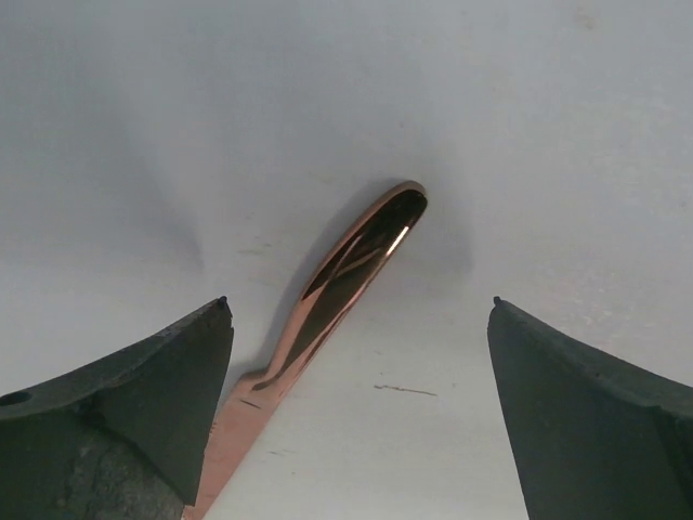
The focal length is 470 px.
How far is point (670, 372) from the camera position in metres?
0.174

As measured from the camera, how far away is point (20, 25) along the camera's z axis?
0.128 meters

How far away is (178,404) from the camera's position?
0.107 m

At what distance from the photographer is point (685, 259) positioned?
5.87 inches

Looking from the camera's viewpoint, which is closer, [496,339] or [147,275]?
[496,339]

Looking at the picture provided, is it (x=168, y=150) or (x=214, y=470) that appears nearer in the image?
(x=168, y=150)

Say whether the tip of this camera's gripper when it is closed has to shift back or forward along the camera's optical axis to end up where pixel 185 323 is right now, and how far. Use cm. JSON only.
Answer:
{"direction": "back", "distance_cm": 2.5}

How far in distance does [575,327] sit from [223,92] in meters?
0.142

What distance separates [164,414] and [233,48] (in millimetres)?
95

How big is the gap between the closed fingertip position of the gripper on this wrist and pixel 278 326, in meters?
0.040

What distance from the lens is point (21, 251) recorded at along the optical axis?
0.545 feet

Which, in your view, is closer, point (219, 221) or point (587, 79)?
point (587, 79)

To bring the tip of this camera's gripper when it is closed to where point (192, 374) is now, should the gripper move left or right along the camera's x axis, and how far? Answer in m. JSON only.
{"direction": "left", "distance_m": 0.042}

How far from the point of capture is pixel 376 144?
13.8 cm

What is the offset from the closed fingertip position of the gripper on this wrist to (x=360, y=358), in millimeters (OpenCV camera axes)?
(1, 21, 31)

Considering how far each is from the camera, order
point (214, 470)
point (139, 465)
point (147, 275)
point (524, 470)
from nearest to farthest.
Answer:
point (139, 465), point (524, 470), point (147, 275), point (214, 470)

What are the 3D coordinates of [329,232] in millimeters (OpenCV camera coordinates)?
(-5, -9, 154)

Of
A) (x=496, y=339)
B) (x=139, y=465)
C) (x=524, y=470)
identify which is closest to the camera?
(x=139, y=465)

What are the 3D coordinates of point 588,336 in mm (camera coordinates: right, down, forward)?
(89, 28, 168)

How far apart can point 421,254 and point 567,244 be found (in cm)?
4.8

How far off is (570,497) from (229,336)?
0.103m

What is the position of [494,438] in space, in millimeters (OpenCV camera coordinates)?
(64, 77, 199)

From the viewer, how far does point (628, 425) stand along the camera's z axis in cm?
7.1

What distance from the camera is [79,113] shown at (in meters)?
0.140

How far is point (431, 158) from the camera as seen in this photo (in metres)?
0.138

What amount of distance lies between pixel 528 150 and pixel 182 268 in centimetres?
12.0

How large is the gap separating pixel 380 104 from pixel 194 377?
88mm
